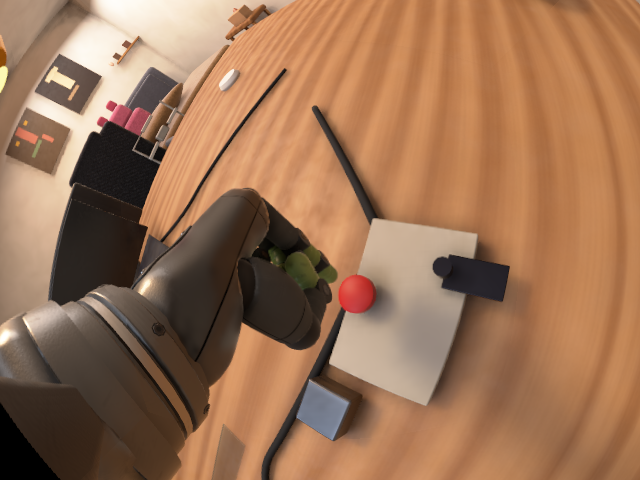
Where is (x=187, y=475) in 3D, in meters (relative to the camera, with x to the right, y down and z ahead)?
(-0.308, 0.547, 0.350)

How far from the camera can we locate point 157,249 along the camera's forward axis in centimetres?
60.9

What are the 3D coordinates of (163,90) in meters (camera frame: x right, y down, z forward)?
(-2.003, -1.913, 2.432)

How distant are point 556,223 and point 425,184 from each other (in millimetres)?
149

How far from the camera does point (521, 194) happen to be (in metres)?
0.194

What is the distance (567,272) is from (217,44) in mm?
3521

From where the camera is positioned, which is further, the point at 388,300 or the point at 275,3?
the point at 275,3

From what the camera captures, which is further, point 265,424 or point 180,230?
point 180,230

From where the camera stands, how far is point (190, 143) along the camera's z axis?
764 millimetres

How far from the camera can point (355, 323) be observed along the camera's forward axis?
240mm

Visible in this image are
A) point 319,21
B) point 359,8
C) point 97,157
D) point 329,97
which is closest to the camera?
point 329,97

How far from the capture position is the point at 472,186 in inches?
8.96

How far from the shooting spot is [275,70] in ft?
1.852

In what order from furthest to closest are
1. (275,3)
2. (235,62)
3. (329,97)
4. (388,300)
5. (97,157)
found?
1. (275,3)
2. (97,157)
3. (235,62)
4. (329,97)
5. (388,300)

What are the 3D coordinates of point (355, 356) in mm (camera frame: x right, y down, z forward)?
(35, 113, 229)

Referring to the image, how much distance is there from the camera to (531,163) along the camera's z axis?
0.629ft

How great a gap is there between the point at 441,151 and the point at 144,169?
164.3 centimetres

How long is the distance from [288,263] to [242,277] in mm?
59

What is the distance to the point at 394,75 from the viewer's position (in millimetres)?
328

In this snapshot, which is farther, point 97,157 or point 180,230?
point 97,157

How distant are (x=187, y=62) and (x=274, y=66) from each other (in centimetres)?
339.7

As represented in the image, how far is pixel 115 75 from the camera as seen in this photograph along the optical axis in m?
2.080

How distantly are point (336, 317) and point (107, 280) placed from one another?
0.574 meters
